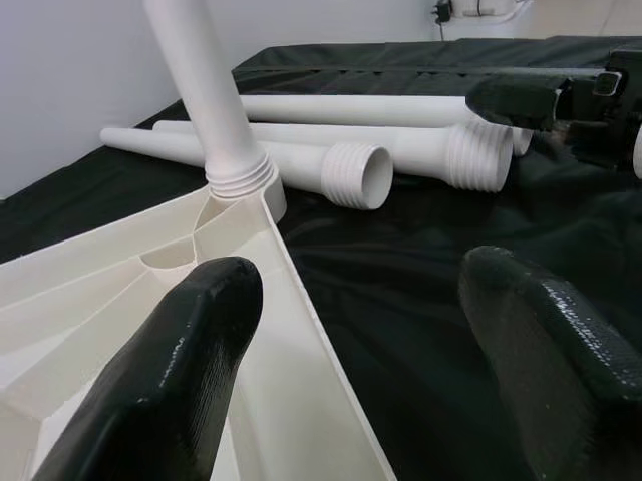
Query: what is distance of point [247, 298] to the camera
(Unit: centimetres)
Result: 9.3 cm
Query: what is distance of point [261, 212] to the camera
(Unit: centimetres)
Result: 29.7 cm
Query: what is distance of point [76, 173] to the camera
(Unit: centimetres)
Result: 46.7 cm
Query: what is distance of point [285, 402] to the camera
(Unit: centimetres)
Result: 18.9 cm
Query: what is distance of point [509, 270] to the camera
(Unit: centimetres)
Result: 8.2 cm
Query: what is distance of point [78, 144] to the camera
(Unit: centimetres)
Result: 50.0 cm
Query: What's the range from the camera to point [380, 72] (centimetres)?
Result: 53.1 cm
